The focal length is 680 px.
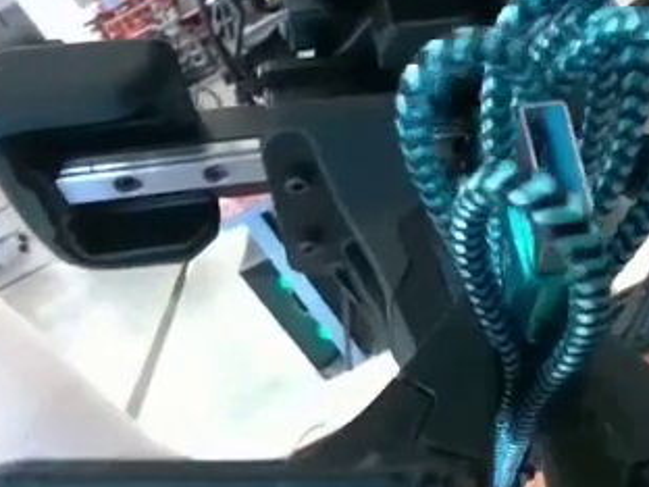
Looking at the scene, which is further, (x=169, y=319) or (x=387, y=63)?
(x=169, y=319)

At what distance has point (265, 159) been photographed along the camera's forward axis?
144mm

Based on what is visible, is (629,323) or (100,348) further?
(100,348)

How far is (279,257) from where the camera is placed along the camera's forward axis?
1837mm

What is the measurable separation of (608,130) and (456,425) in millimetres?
40

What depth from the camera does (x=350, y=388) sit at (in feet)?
2.647

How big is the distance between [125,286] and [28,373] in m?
4.067

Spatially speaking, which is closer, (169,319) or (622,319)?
(622,319)

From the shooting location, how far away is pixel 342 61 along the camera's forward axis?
0.502 ft

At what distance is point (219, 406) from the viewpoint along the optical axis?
270.6cm

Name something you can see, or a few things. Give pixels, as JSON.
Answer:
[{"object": "teal USB plug", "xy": [546, 152]}]

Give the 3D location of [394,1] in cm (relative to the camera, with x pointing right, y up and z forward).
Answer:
(1.6, 5.5, 15.0)

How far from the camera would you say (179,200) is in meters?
0.186

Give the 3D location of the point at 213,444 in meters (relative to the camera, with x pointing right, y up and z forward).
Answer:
(-0.376, -0.708, 2.523)

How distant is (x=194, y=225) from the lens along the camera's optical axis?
0.612 feet

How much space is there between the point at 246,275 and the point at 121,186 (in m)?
2.068

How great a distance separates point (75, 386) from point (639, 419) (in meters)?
0.474

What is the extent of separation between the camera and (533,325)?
0.267 feet
